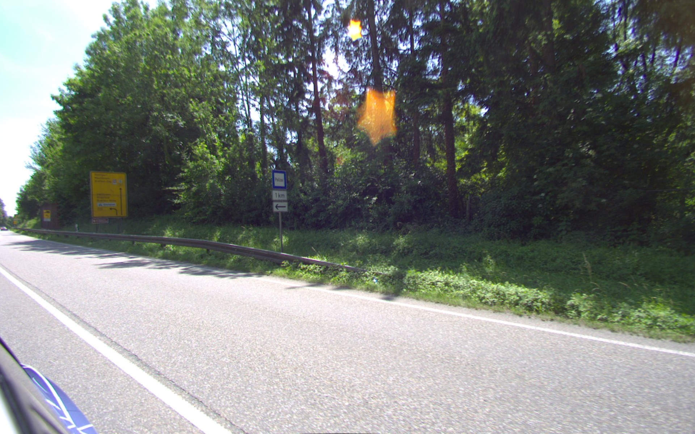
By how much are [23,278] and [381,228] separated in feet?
36.0

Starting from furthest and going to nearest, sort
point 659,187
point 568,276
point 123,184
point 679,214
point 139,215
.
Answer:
point 139,215 > point 123,184 > point 659,187 > point 679,214 > point 568,276

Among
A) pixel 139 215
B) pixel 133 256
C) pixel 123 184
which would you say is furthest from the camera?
pixel 139 215

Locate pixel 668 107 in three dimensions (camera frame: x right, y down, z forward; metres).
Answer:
(7.19, -2.32, 7.96)

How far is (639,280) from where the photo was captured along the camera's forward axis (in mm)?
7021

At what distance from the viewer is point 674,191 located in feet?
30.7

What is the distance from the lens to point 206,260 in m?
12.8

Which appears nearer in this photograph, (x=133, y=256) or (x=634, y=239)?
(x=634, y=239)

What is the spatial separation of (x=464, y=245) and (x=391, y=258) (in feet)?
6.98

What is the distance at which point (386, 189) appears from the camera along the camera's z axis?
1696 centimetres

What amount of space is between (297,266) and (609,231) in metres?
8.11

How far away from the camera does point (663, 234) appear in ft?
27.0

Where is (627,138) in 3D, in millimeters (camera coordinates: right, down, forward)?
(7742, -2036, 9808)

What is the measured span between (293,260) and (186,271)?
3.57 m

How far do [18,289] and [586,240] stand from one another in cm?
1368

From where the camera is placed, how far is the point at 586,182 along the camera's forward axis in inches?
384

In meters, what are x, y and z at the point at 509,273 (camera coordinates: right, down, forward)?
(3.81, 1.28, 8.24)

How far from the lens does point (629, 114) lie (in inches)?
381

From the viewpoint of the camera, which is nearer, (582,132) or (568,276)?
(568,276)

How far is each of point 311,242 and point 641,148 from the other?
10398 mm

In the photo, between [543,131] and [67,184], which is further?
[67,184]

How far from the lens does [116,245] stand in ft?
66.8

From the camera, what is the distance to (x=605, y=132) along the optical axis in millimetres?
10034
